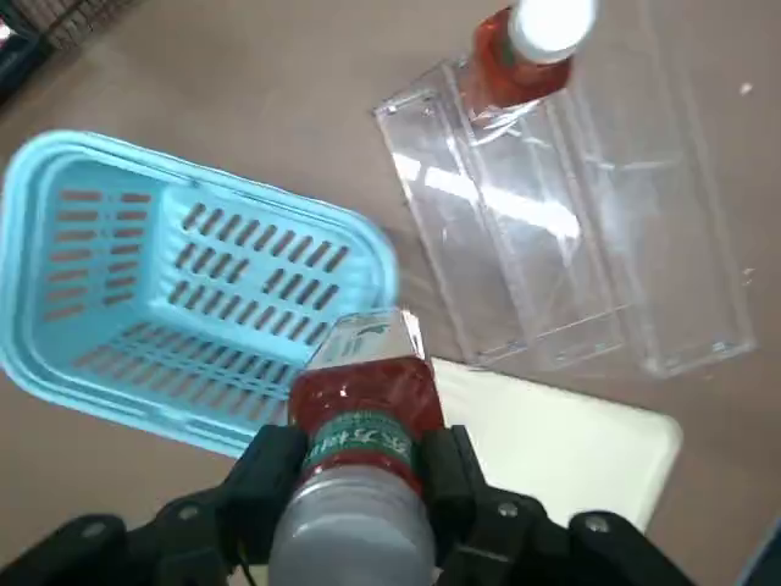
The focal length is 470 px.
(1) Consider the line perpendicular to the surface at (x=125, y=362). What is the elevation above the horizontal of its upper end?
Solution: Roughly 5°.
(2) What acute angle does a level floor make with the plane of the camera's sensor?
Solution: Roughly 12°.
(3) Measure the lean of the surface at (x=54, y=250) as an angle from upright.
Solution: Roughly 5°.
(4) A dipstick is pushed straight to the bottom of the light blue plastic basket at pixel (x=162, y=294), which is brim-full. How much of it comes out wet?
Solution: Roughly 0.177 meters.
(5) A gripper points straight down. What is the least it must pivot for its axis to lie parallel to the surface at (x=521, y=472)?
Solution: Roughly 90°.
